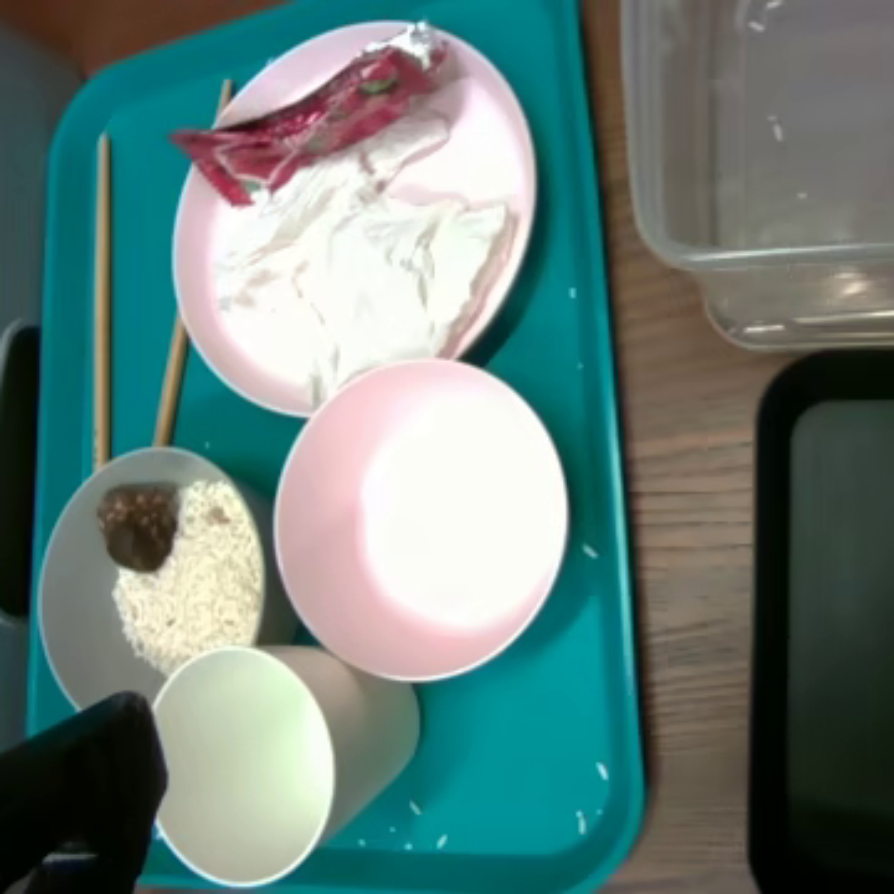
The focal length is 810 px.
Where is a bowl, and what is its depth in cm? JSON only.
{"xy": [418, 542], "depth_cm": 33.6}
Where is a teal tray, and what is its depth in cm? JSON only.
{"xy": [530, 723], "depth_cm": 32.1}
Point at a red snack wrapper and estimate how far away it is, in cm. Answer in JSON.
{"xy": [247, 157], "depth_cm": 37.4}
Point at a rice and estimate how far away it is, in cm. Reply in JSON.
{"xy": [187, 604], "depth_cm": 36.4}
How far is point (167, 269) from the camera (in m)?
0.41
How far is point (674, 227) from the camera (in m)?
0.23
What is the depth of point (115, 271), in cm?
42.6
